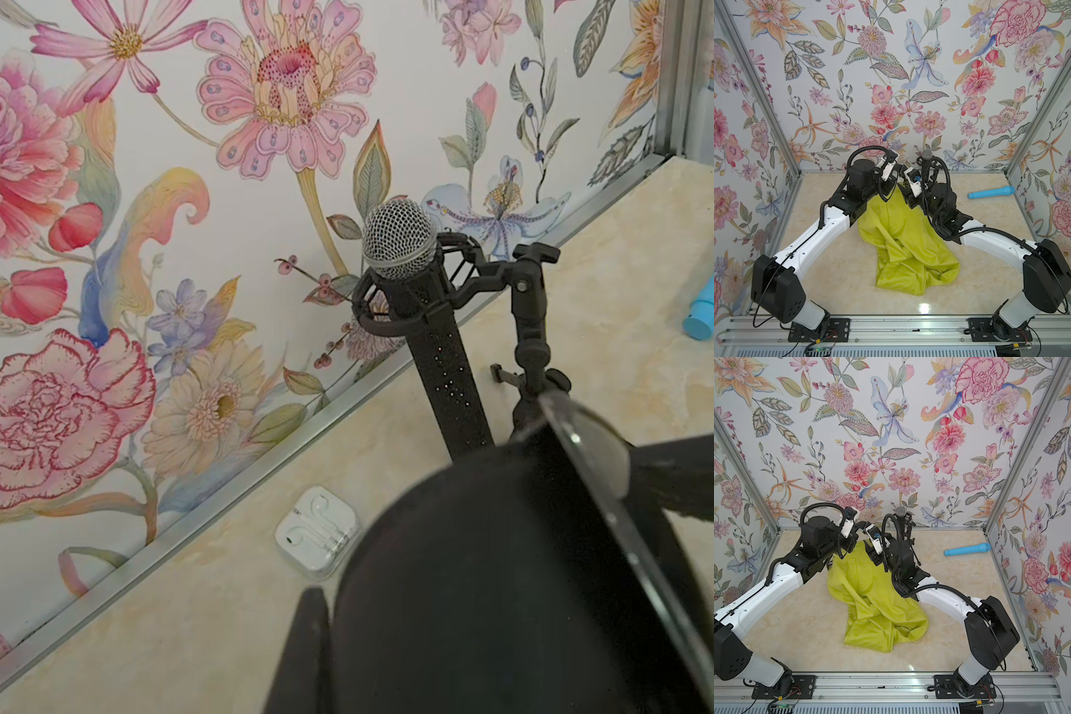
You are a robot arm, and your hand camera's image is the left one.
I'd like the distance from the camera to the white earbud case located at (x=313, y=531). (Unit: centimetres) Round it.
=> About 48 centimetres
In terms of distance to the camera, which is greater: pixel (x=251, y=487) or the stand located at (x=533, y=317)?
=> Pixel (x=251, y=487)
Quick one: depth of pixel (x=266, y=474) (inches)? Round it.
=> About 21 inches
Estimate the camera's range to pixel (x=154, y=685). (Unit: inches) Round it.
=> About 17 inches
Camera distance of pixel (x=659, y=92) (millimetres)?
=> About 689 millimetres
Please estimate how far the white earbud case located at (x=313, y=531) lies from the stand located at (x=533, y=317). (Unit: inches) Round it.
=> About 10 inches
